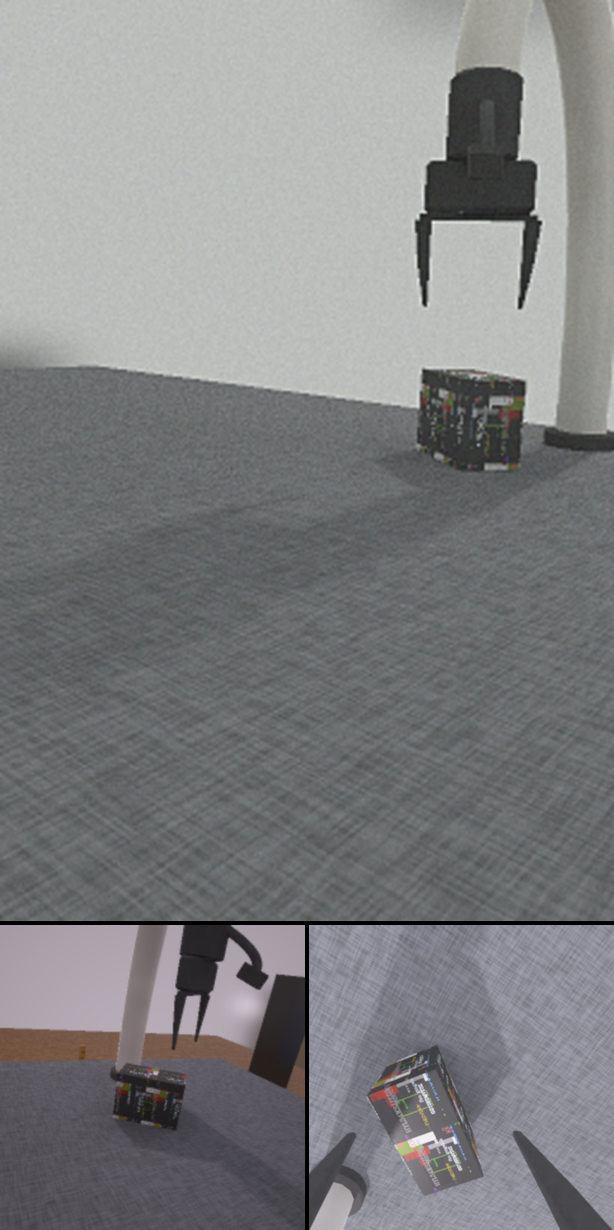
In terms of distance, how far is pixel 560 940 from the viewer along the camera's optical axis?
0.254 m

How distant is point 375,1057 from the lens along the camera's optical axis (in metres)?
0.278

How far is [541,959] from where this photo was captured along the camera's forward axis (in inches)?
10.18

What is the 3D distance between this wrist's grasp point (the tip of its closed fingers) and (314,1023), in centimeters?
22.3

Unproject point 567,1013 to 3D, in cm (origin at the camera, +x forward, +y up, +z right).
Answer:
(28.2, 7.6, 12.3)

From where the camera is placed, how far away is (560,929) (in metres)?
0.250

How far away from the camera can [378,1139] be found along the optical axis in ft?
1.049

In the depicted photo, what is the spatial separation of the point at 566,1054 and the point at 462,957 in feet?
0.565

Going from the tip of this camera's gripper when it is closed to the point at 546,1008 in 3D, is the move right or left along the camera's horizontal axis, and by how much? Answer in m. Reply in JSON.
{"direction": "right", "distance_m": 0.113}

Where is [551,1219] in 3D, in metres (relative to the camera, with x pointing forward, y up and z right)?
(0.404, -0.240, 0.151)

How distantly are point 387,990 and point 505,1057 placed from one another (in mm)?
162

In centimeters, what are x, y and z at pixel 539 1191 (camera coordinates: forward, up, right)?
(37.9, -18.2, 12.4)

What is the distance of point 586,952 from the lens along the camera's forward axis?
0.261 meters

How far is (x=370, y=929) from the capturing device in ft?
0.758

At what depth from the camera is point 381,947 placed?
0.779 feet

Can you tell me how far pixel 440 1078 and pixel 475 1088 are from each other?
0.117 m

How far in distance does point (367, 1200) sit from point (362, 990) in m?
0.315

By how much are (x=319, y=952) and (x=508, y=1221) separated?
470mm

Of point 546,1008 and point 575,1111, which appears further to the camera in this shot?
point 575,1111

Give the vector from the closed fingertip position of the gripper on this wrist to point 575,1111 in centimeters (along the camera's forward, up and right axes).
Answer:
(20.0, -1.4, 17.2)

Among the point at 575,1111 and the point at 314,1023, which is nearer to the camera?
the point at 314,1023

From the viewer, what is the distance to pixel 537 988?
26.9 centimetres

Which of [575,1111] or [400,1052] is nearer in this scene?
[400,1052]

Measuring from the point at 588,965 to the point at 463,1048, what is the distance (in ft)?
0.537
